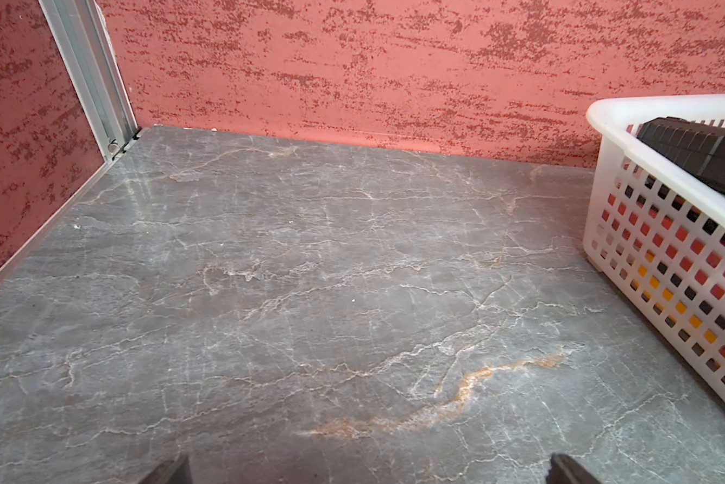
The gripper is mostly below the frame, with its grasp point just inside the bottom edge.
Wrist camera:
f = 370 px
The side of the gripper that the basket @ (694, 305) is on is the right.
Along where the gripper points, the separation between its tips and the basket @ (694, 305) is 12 cm.
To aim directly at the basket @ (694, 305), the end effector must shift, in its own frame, down.
